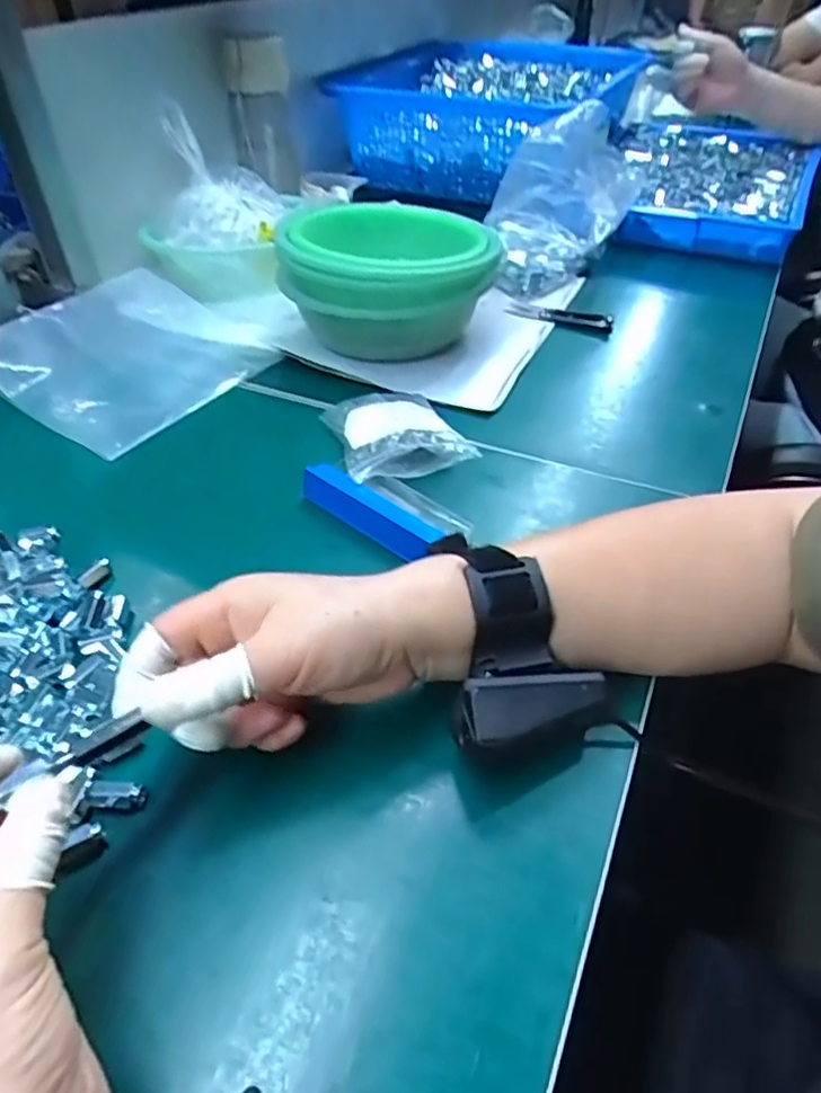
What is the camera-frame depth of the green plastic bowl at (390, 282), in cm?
57.9
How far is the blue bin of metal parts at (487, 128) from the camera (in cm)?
95.1
